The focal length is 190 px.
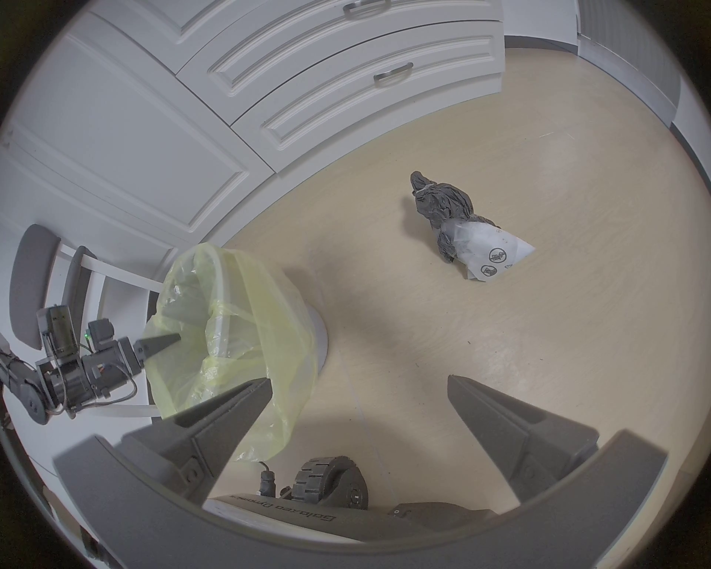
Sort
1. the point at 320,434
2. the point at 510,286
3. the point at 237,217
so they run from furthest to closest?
the point at 237,217
the point at 320,434
the point at 510,286

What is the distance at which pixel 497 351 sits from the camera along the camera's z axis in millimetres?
248

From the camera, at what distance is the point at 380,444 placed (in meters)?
0.271

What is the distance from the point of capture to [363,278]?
374 mm

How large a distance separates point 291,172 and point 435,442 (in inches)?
27.94

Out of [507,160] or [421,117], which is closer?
[507,160]

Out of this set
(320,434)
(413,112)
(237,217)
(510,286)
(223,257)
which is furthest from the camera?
(237,217)

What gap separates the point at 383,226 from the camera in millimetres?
390

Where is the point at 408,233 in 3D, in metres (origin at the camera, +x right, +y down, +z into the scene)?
(0.104, -0.102, 0.364)

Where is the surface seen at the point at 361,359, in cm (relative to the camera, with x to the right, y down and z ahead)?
(1.1, 13.2, 33.0)

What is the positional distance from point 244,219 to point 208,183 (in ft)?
0.582

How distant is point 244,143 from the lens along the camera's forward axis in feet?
1.193

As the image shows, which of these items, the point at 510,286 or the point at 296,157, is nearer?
the point at 510,286

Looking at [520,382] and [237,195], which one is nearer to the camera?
[520,382]

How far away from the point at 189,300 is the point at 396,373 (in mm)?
359

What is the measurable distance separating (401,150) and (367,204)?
0.194m

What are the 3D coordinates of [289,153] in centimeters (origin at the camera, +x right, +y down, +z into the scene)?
(-17.7, -35.1, 43.6)

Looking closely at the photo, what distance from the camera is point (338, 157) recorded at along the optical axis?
0.509m

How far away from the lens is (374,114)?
16.07 inches

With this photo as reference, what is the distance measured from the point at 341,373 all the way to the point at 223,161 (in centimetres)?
57.6

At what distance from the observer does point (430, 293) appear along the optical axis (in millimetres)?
317

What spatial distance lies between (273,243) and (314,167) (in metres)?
0.256

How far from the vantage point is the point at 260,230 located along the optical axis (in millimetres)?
556
